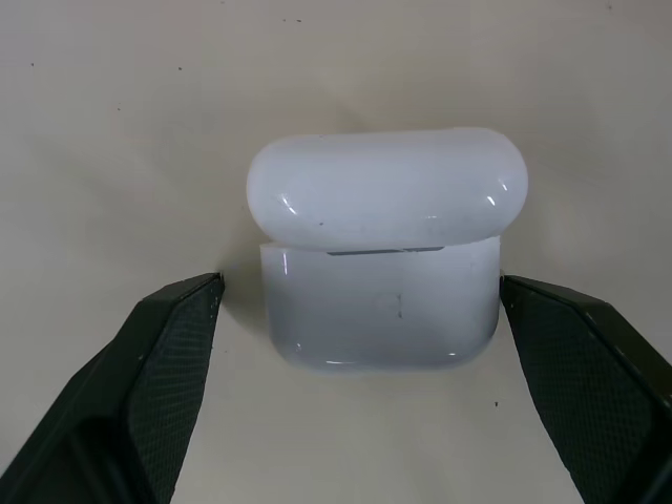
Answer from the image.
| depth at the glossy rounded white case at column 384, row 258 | 8.1 centimetres |
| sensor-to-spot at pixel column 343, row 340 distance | 8.7 centimetres |
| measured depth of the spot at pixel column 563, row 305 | 7.4 centimetres |
